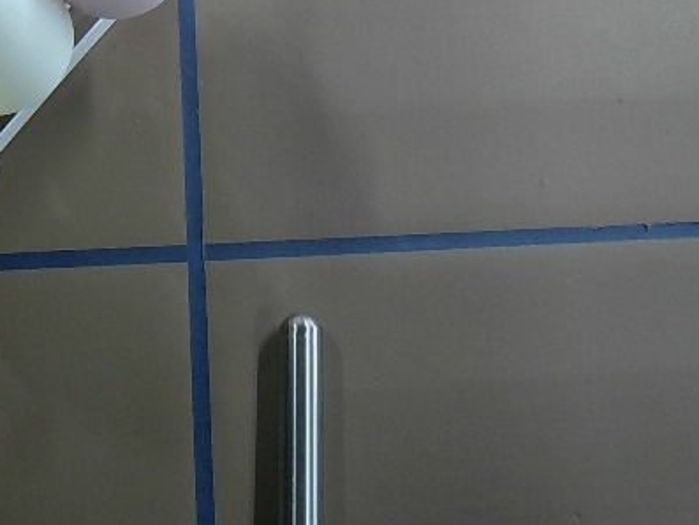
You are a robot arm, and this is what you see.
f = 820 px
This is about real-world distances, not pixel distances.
The distance of the spot at 354,441 from the spot at 178,185 is about 17.6 cm.
Measured from the camera, the spot at 155,254 is 46.0 cm away.
The depth at the spot at 178,185 is 46.7 cm.
Relative to the camera, the spot at 434,124 sits at a depth of 48.9 cm.
Taking depth into account, the spot at 155,254 and the spot at 434,124 are 18.0 cm apart.
The depth of the spot at 243,226 is 46.8 cm.
